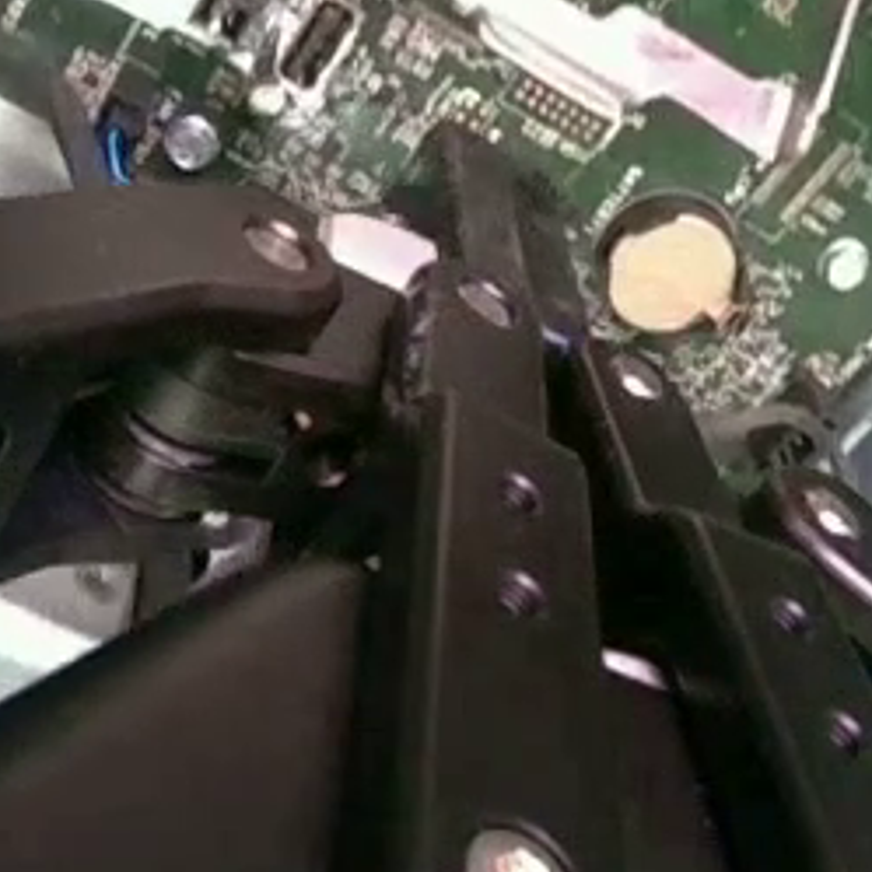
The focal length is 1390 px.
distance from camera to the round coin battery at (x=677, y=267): 21 cm
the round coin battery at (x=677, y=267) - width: 2 cm
